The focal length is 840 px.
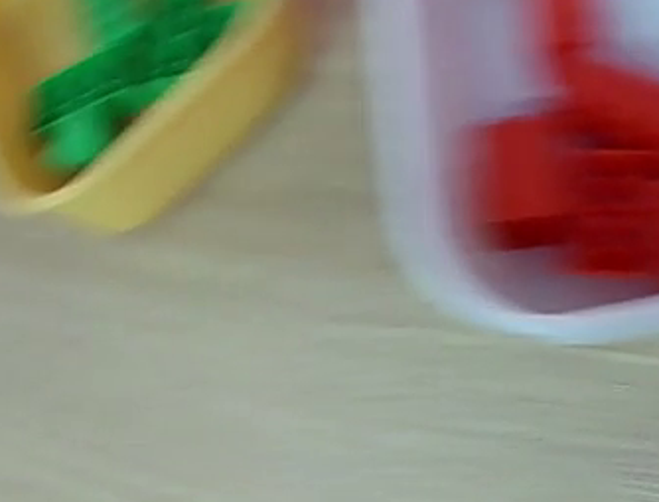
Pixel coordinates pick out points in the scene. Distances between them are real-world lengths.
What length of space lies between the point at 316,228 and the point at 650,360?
0.147 metres

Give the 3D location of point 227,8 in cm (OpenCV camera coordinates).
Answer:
(-5.2, -11.8, 39.6)

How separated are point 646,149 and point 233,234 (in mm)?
179

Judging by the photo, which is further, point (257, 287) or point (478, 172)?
point (257, 287)

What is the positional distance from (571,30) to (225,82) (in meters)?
0.139

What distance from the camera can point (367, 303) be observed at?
13.05 inches

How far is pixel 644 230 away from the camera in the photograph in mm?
264

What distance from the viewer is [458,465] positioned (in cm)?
29.6

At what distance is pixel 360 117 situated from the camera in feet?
1.191

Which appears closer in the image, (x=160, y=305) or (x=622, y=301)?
(x=622, y=301)

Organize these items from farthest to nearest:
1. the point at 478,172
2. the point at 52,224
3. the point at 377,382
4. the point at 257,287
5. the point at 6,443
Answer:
the point at 52,224
the point at 6,443
the point at 257,287
the point at 377,382
the point at 478,172

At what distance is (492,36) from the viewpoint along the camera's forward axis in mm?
349

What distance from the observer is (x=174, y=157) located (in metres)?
0.348

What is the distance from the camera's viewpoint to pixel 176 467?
0.338m

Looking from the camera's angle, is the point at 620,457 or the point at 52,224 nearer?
the point at 620,457

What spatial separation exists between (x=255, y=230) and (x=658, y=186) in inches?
6.82

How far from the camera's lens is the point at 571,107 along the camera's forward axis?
0.297 metres

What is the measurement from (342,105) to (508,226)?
0.111 metres

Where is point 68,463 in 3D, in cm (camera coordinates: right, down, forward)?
(-12.2, 9.6, 35.9)

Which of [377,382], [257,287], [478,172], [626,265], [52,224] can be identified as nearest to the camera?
[626,265]

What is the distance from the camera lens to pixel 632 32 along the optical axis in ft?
1.071

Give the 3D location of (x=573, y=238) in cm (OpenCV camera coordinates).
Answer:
(8.6, -0.4, 28.5)

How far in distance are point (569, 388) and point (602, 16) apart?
0.524ft
